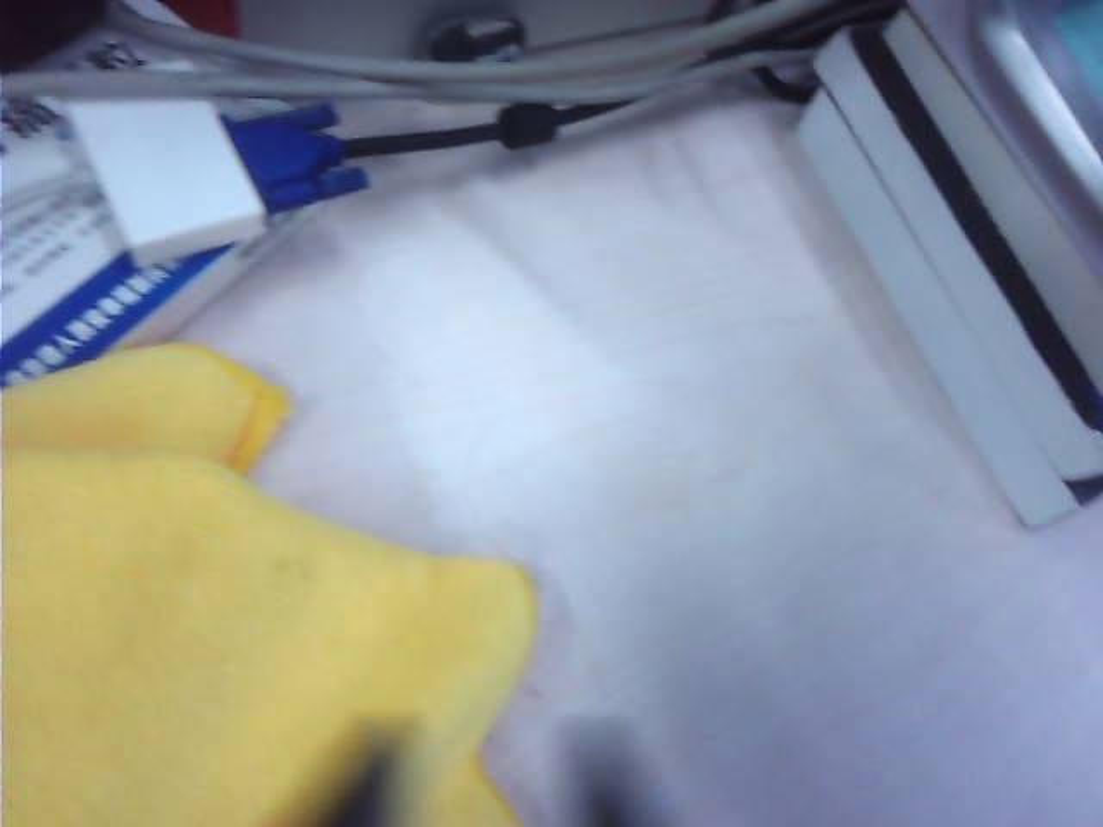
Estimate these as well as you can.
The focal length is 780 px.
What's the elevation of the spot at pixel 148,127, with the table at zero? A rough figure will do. 4 cm.
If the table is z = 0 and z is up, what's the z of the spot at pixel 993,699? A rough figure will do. 0 cm.
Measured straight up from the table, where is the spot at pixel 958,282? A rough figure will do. 4 cm.
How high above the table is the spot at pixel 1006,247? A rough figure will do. 5 cm.
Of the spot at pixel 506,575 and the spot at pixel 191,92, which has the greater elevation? The spot at pixel 191,92.
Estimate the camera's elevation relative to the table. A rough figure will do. 26 cm.
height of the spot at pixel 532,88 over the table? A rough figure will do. 3 cm.
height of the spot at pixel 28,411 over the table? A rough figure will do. 3 cm.
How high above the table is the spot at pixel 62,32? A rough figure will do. 4 cm.
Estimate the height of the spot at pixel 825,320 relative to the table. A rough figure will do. 0 cm.
